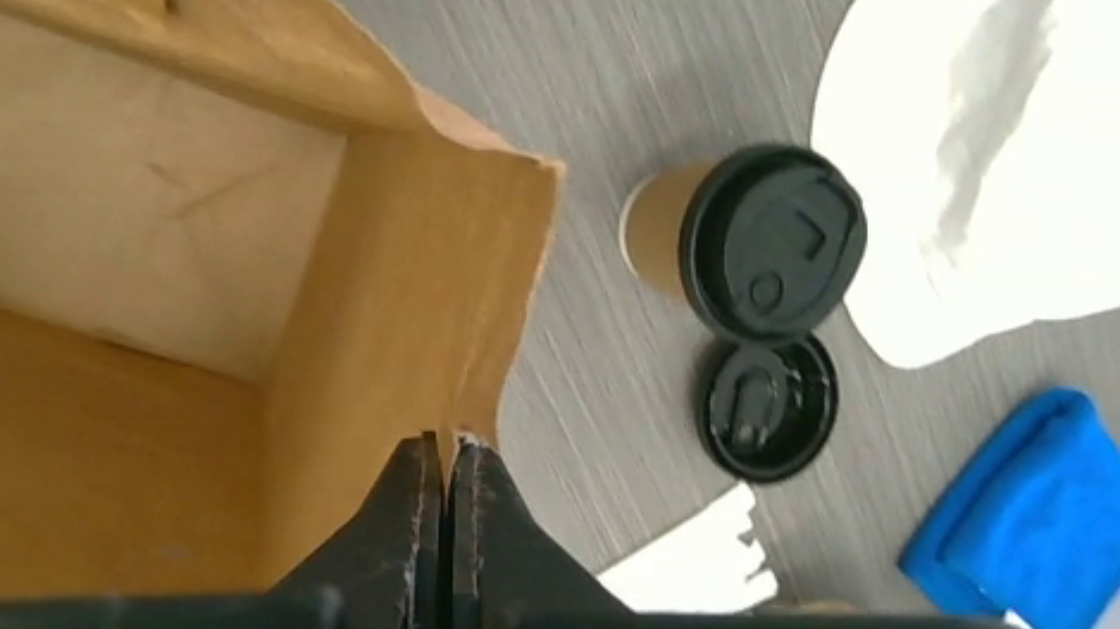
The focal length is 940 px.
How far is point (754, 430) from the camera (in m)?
0.527
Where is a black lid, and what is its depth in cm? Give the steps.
Position in the image: (770, 246)
Endpoints: (727, 331), (816, 155)
Apparent size = sqrt((816 - 727)**2 + (331 - 155)**2) = 197 px
True size ~ 8.3 cm
Distance = focal length * true size / apparent size = 940 * 8.3 / 197 = 39.6 cm
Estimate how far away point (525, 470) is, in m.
0.493
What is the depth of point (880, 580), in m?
0.593
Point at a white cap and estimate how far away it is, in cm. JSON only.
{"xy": [1025, 103], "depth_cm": 42.4}
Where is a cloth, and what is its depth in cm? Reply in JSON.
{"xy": [1047, 525], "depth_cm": 58.6}
